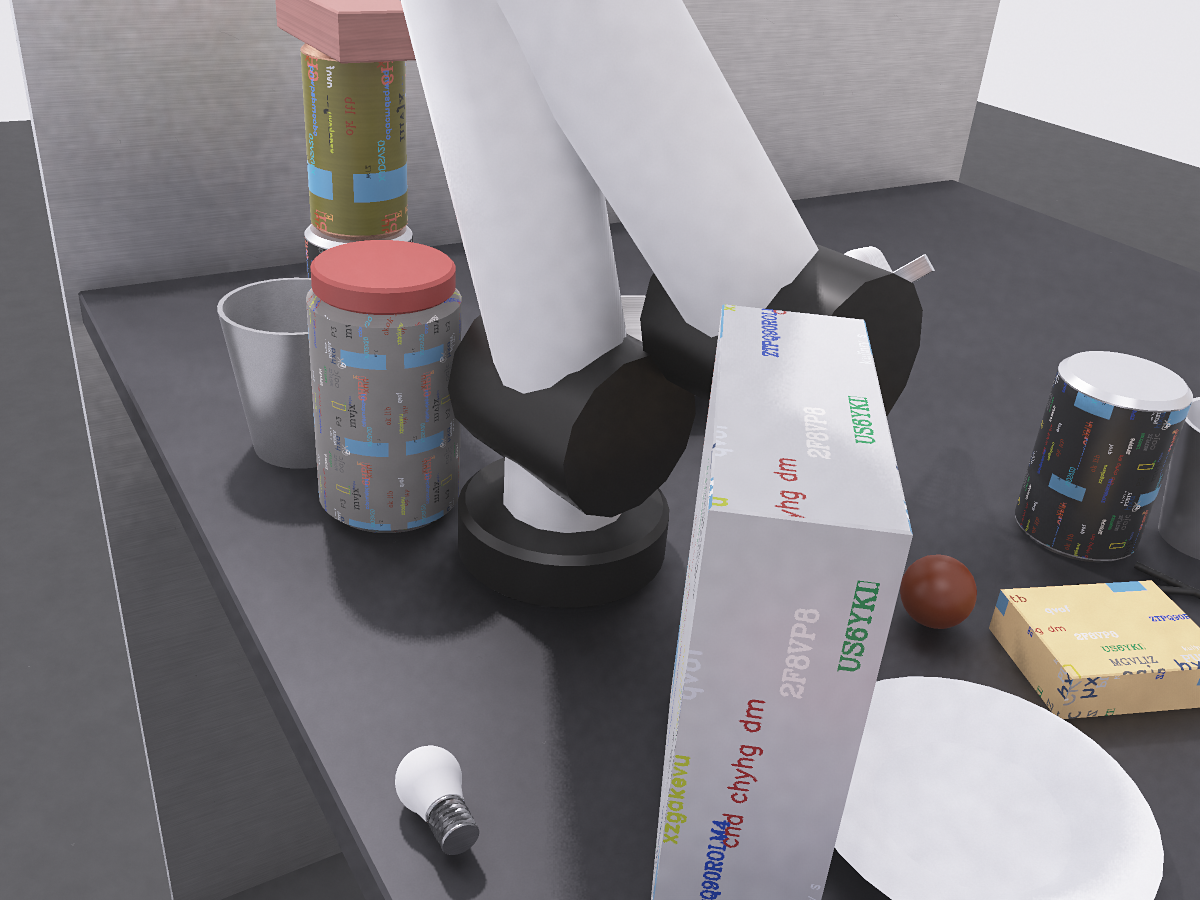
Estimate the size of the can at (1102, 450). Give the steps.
Real size: about 12.6 cm
Endpoints: (1067, 556), (1134, 356)
Apparent size = sqrt((1134 - 1067)^2 + (556 - 356)^2) = 211 px
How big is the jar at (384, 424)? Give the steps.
Real size: about 16.6 cm
Endpoints: (384, 240), (384, 532)
Apparent size = 532 - 240 = 292 px
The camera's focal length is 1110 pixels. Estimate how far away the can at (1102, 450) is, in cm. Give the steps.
Distance = focal length * real size / apparent size = 1110 * 12.6 / 211 = 66.3 cm
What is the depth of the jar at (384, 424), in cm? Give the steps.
Distance = focal length * real size / apparent size = 1110 * 16.6 / 292 = 63.1 cm
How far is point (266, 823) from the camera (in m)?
1.306
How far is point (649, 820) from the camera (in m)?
0.477
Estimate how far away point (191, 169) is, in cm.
92.3
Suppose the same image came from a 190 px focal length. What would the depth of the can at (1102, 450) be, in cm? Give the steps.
Distance = focal length * real size / apparent size = 190 * 12.6 / 211 = 11.3 cm
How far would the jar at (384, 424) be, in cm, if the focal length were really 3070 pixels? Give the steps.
Distance = focal length * real size / apparent size = 3070 * 16.6 / 292 = 174.5 cm
